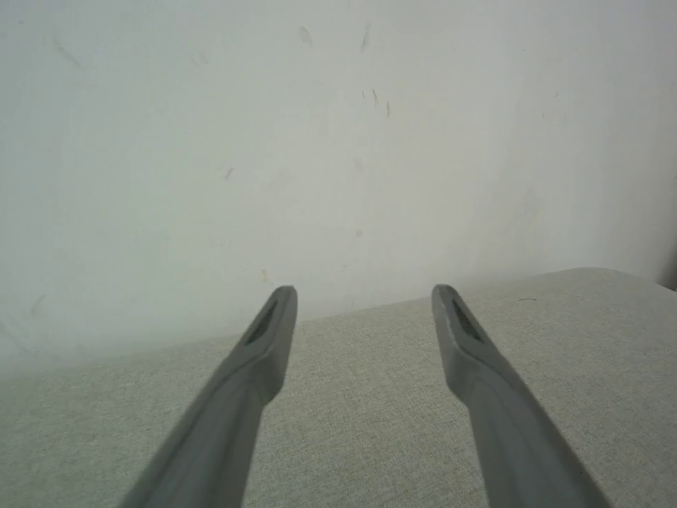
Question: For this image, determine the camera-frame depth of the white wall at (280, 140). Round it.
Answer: 15 in.

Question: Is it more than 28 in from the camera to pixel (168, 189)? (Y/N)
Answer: N.

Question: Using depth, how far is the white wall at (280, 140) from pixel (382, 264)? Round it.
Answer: 8 in.

